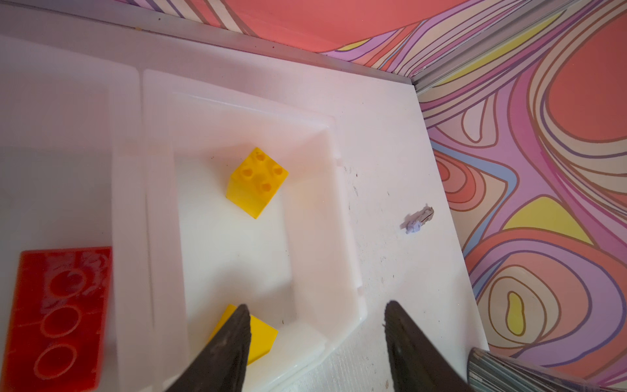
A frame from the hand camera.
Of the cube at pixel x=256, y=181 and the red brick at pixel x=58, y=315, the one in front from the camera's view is the red brick.
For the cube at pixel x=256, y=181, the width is 0.033 m.
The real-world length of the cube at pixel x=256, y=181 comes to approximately 0.046 m.
